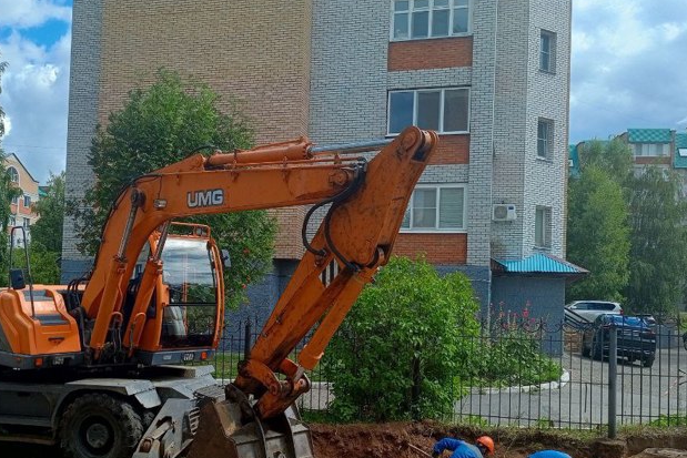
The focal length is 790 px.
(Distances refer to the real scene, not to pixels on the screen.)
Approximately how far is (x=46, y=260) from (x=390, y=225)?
2910cm

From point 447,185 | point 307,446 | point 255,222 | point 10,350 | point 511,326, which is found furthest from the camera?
point 447,185

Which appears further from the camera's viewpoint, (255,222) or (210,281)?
(255,222)

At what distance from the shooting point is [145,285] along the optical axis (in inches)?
339

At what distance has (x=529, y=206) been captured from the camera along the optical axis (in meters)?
24.0

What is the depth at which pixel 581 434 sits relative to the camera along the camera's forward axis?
1043cm

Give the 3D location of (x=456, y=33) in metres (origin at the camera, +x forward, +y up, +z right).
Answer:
(23.07, 5.59, 3.22)

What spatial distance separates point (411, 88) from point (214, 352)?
15114mm

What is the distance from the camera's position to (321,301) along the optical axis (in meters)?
6.53

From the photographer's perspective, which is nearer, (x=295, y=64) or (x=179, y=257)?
(x=179, y=257)

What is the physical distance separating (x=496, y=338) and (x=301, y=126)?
12.4 m

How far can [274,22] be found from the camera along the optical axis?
77.3 ft

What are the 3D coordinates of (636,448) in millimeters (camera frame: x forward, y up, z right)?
(10097, -2751, 3653)

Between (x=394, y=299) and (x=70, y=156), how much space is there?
16.9 metres

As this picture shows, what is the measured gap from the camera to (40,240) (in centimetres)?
4247

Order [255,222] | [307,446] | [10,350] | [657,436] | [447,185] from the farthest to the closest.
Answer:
1. [447,185]
2. [255,222]
3. [657,436]
4. [10,350]
5. [307,446]

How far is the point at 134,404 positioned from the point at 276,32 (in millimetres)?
17353

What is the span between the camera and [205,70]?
23815 millimetres

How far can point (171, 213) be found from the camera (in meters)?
8.07

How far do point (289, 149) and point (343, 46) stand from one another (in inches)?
678

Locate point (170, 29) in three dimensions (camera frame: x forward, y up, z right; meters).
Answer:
(24.14, 6.14, -5.32)

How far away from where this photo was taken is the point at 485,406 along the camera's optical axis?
1253 cm

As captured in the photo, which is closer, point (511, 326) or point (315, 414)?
point (315, 414)
